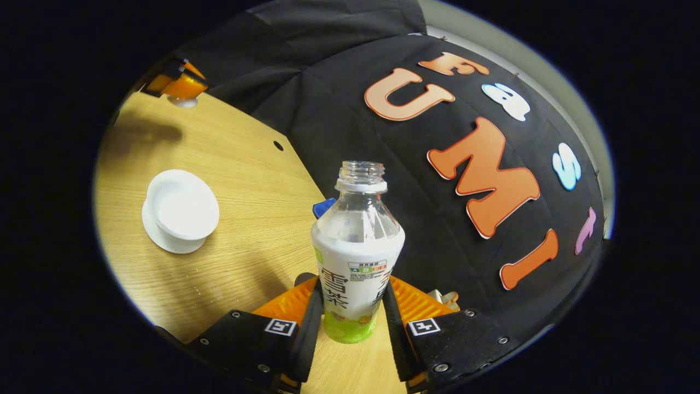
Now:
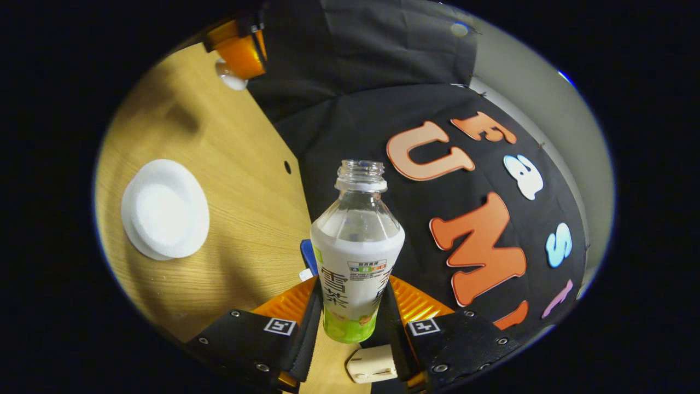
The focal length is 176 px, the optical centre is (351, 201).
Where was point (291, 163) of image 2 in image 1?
[281, 141]
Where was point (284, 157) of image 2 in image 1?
[272, 138]
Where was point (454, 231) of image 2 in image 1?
[453, 159]
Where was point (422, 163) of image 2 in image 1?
[403, 104]
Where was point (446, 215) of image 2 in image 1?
[441, 145]
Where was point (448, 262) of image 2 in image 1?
[457, 191]
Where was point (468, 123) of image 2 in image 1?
[437, 62]
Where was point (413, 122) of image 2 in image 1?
[383, 72]
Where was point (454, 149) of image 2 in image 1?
[429, 86]
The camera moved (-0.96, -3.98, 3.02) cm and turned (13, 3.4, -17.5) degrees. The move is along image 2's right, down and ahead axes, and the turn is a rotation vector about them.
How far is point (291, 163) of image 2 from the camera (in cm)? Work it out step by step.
Same point in image 1: (281, 141)
Lens distortion: too large to triangulate
Depth by eye ≈ 65.7 cm
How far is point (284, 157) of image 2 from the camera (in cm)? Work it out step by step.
Same point in image 1: (272, 138)
Lens distortion: too large to triangulate
Depth by eye ≈ 60.7 cm
